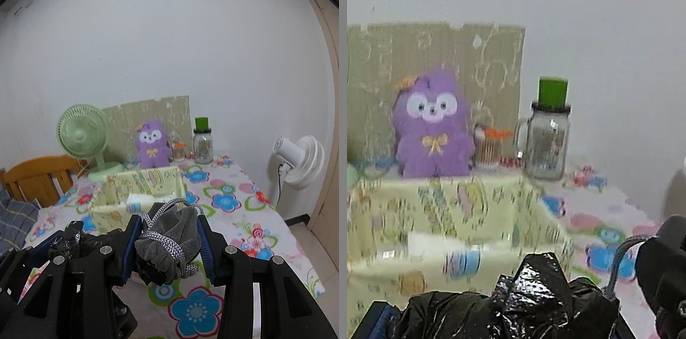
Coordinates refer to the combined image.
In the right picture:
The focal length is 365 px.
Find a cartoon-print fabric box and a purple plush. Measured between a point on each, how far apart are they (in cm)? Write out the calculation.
Cartoon-print fabric box: pixel (452, 239), depth ≈ 42.3 cm
Purple plush: pixel (431, 129), depth ≈ 61.2 cm
Offset across the image ≈ 18.4 cm
Depth offset = 61.2 - 42.3 = 18.9 cm
Straight-line distance = √(offset across the image² + depth offset²) = √(18.4² + 18.9²) = 26.4 cm
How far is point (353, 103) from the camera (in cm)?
67.4
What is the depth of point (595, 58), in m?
0.72
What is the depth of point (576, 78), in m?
0.74
